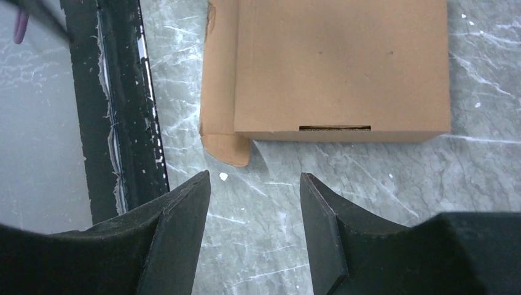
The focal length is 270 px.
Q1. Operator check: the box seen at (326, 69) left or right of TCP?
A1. right

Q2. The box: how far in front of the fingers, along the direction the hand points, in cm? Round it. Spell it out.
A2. twelve centimetres

